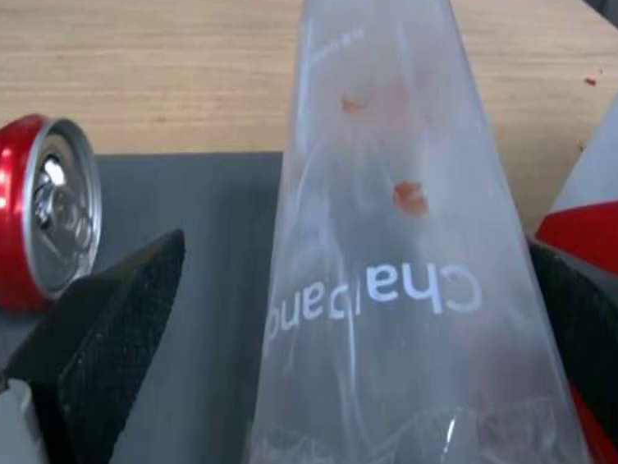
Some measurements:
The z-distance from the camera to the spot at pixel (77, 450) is 3 in.
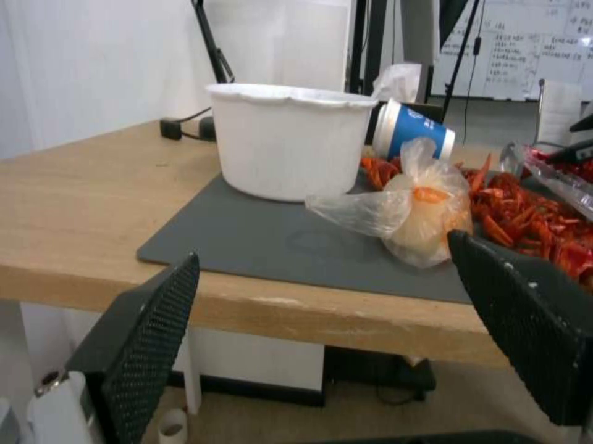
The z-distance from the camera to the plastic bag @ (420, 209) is 10 in.
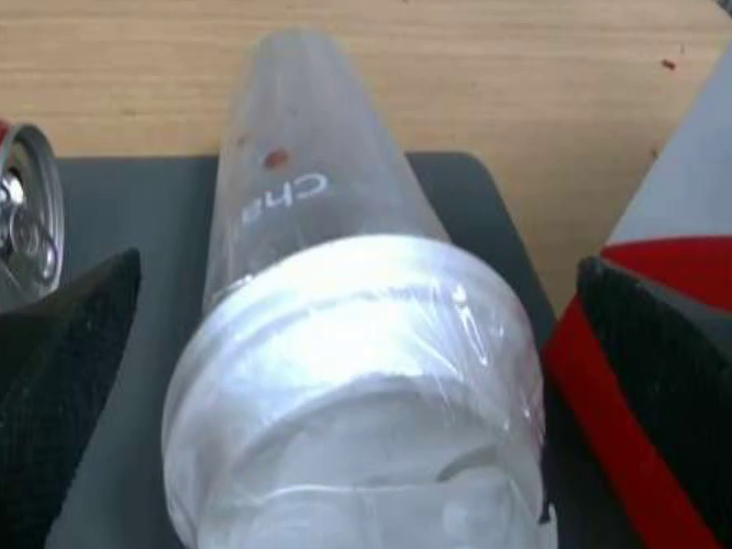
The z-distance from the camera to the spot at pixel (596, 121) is 13 in.
